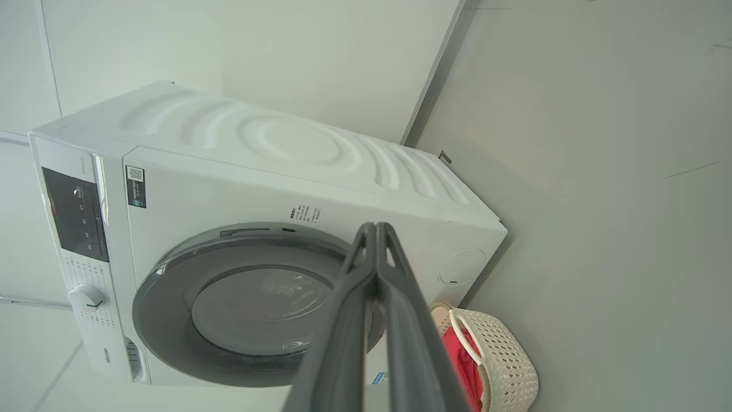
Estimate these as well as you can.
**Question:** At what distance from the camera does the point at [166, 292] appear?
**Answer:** 46.4 cm

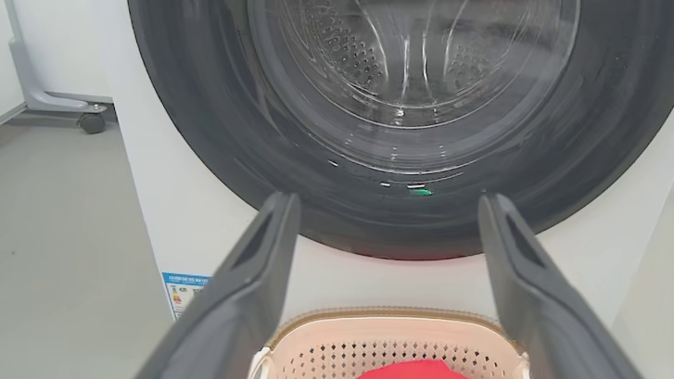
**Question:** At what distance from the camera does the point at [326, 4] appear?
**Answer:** 41.6 cm

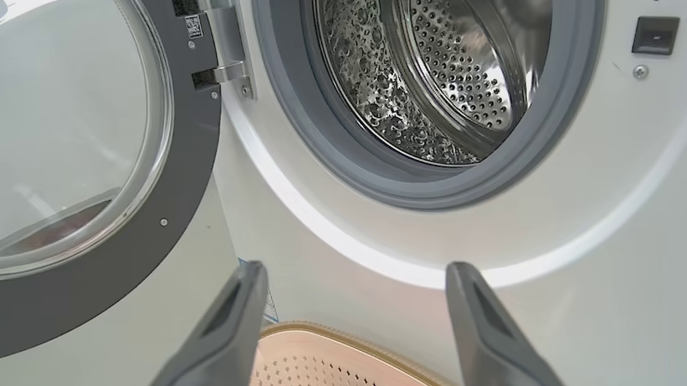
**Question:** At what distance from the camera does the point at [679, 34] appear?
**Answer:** 26.8 cm

